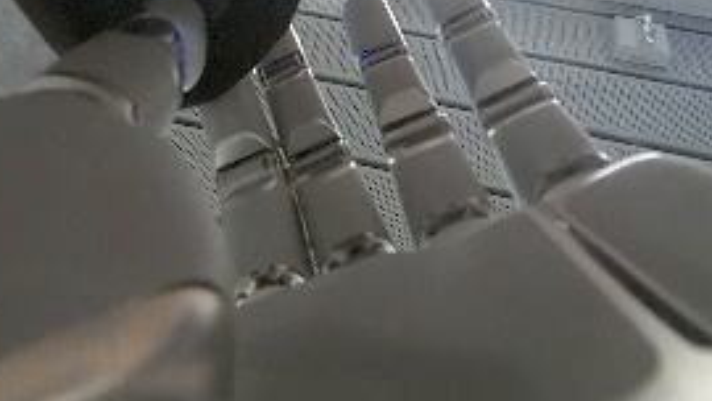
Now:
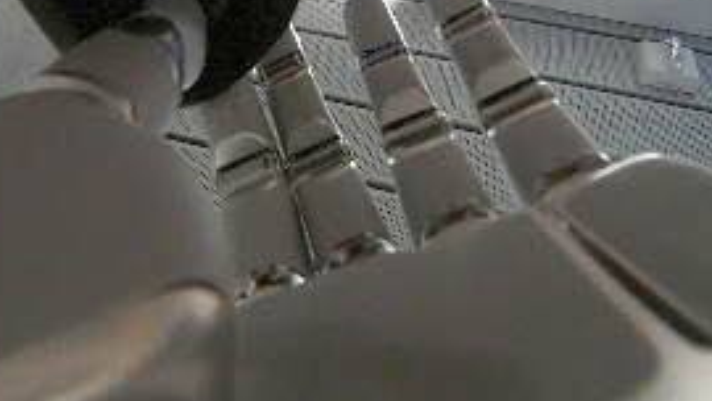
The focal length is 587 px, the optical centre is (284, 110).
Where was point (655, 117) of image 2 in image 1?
[629, 92]
